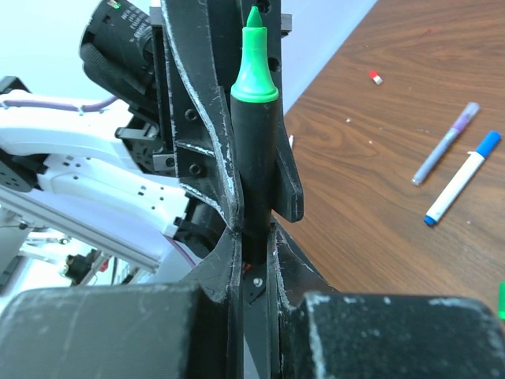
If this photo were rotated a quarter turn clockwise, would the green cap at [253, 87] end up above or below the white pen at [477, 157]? above
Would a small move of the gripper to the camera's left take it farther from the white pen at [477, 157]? yes
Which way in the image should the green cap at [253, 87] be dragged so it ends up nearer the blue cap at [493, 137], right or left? right
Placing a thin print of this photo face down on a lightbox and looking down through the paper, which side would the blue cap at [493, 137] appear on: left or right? left
